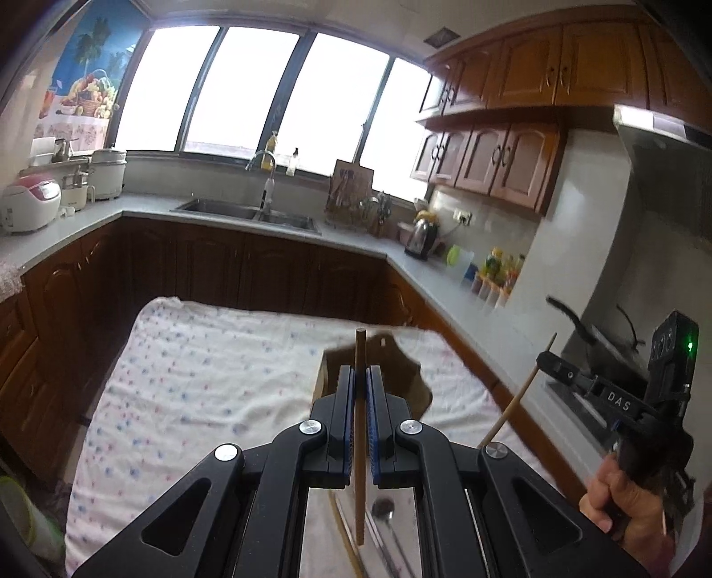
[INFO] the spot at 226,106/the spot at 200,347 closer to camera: the spot at 200,347
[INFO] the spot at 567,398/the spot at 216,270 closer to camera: the spot at 567,398
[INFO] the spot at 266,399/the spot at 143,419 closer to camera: the spot at 143,419
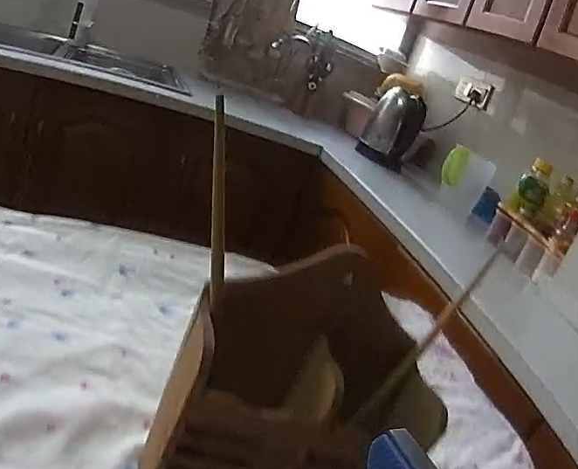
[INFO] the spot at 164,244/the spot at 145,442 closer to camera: the spot at 145,442
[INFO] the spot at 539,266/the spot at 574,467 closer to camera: the spot at 574,467
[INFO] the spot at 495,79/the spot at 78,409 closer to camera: the spot at 78,409
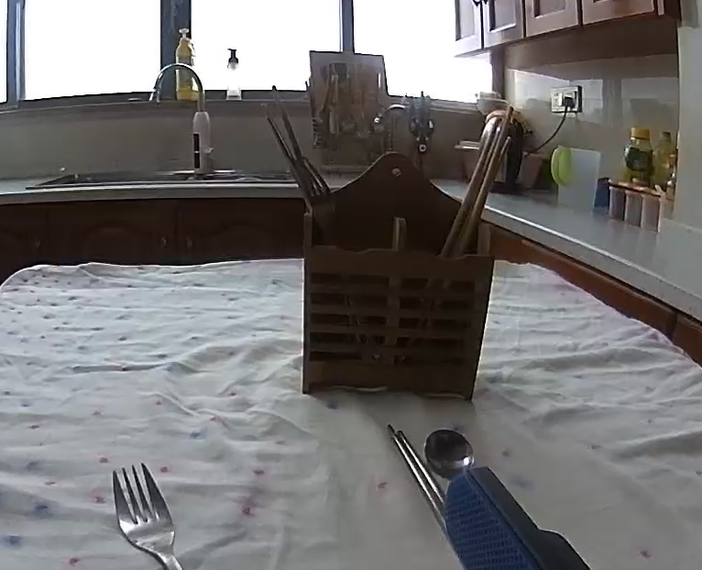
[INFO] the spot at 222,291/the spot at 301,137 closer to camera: the spot at 222,291
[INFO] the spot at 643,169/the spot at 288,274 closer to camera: the spot at 288,274
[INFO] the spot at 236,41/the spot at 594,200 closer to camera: the spot at 594,200
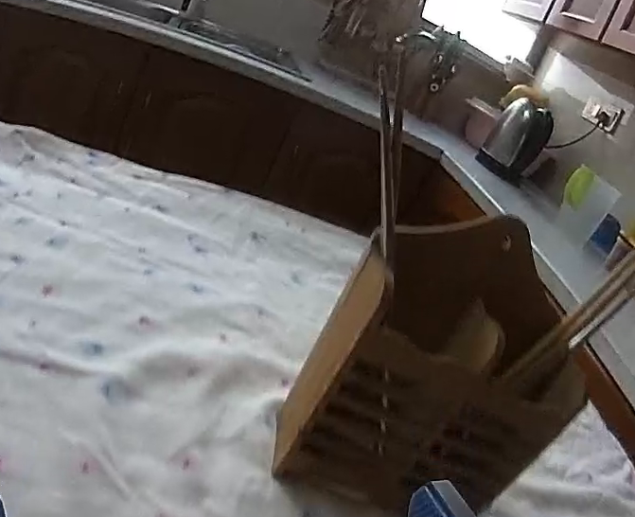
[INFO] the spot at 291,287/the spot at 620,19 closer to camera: the spot at 291,287
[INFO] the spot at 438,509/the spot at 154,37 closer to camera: the spot at 438,509
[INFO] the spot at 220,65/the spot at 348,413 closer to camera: the spot at 348,413
